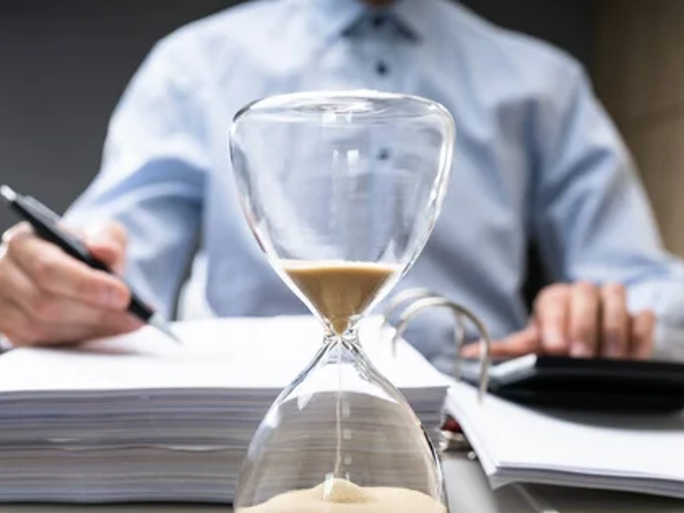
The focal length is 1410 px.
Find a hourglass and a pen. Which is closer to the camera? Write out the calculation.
Hourglass: pixel (342, 408), depth ≈ 50.3 cm
Pen: pixel (75, 249), depth ≈ 73.5 cm
Depths: 50.3 < 73.5
Closer: hourglass
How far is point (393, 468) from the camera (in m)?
0.499
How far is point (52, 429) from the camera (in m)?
0.562
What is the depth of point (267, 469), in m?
0.503
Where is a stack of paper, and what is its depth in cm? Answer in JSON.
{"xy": [130, 414], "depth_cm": 56.3}
